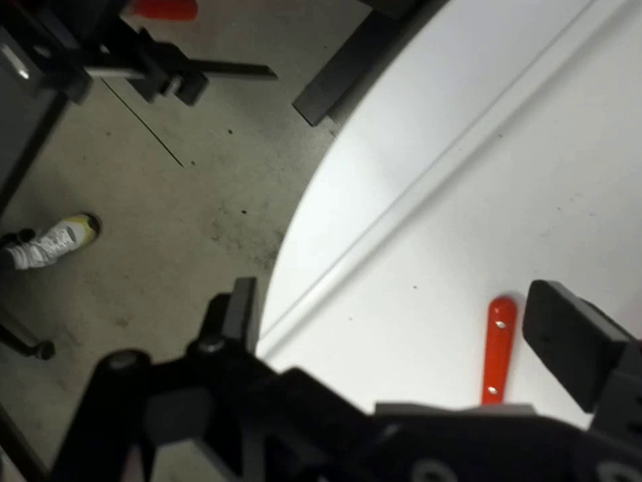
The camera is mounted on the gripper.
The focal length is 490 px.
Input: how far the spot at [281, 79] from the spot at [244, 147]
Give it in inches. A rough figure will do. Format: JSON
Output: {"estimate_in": 8}
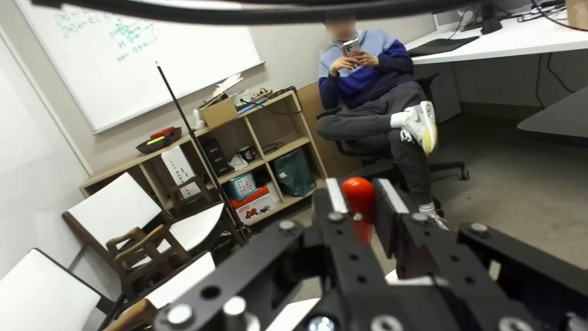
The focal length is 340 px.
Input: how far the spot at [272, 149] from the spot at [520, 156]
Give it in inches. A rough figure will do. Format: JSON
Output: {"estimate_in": 60}
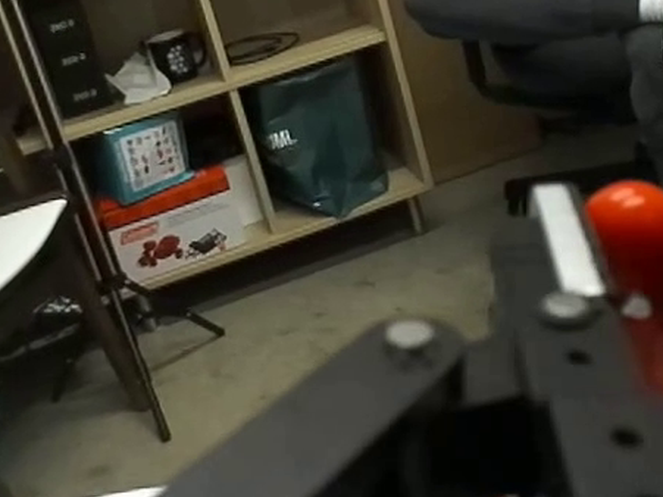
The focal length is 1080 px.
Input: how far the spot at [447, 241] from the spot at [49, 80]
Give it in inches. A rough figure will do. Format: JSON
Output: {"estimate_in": 34}
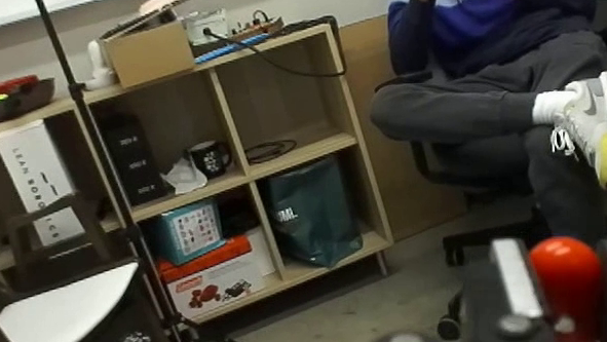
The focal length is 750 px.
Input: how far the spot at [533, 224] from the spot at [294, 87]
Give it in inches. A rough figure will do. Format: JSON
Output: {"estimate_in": 32}
